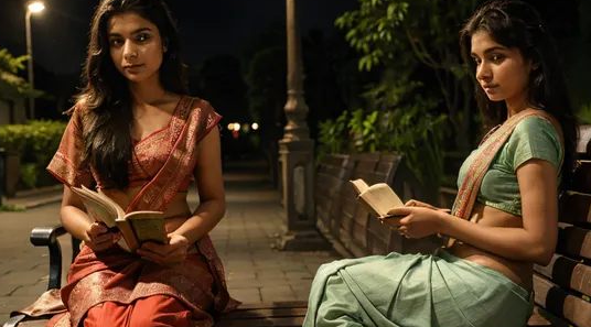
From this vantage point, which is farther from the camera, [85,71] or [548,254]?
[85,71]

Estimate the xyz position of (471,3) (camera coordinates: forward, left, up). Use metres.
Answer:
(10.09, -2.72, 2.47)

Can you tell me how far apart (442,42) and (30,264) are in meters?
7.38

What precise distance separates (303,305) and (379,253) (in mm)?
1944

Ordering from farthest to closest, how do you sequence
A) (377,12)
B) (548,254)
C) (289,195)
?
(377,12) → (289,195) → (548,254)

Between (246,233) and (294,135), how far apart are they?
6.29 ft

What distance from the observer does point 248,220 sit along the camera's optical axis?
1158 cm

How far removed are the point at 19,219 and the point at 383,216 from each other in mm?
11422

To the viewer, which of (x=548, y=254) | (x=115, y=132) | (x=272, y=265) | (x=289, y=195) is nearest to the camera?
(x=548, y=254)

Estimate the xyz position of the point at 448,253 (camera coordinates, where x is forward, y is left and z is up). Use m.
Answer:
(2.48, -0.58, -0.34)

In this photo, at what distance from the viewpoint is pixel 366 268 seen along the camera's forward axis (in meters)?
2.37

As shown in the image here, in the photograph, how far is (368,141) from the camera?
10.6 metres

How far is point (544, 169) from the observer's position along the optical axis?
7.04 feet

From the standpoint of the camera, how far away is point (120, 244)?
252cm

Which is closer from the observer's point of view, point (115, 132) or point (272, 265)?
point (115, 132)

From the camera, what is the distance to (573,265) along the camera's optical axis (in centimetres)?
244

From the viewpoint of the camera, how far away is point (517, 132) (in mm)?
2234

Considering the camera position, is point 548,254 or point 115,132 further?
point 115,132

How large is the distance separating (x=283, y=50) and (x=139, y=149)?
3434 centimetres

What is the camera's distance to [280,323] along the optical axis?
2.63 metres

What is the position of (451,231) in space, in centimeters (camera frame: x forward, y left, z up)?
(229, -55, -24)

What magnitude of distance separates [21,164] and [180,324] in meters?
19.0

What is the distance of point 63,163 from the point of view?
2.79 m
